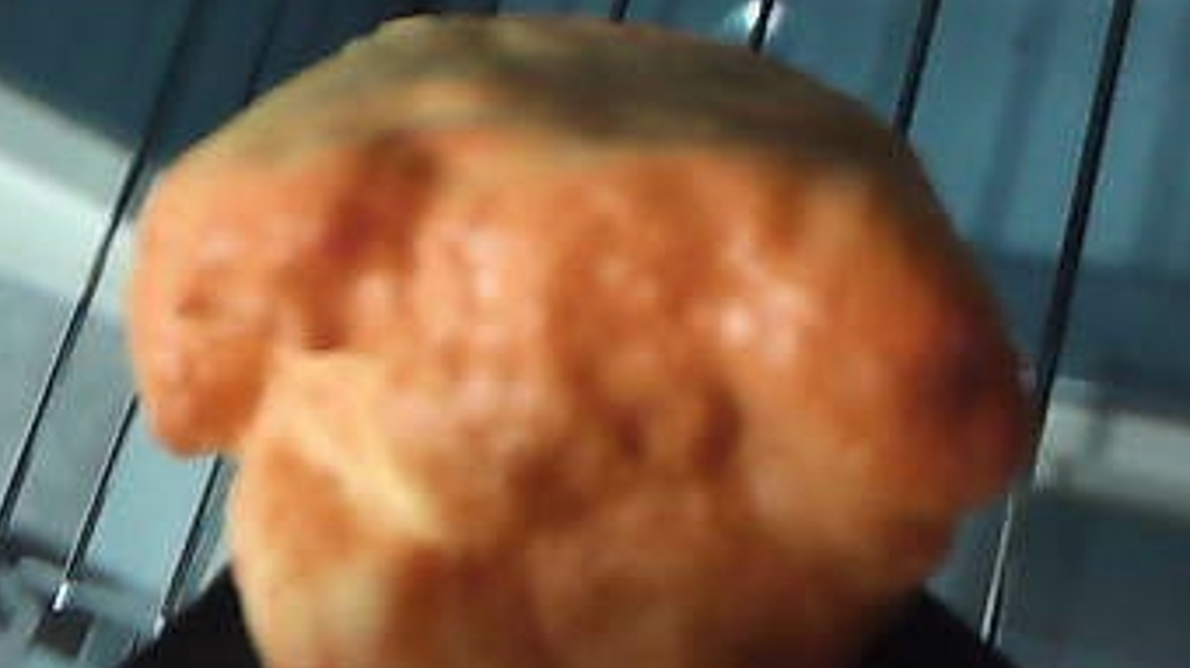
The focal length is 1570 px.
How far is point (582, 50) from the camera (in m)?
0.10
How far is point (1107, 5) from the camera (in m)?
0.26
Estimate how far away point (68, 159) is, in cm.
26.1
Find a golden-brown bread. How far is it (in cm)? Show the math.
Location: (589, 340)
Opposite edges: (264, 652), (970, 266)
Apparent size = √((970 - 264)² + (652 - 266)²) = 805 px
Real size ≈ 4.0 cm
Depth = focal length × real size / apparent size = 1570 × 4.0 / 805 = 7.8 cm
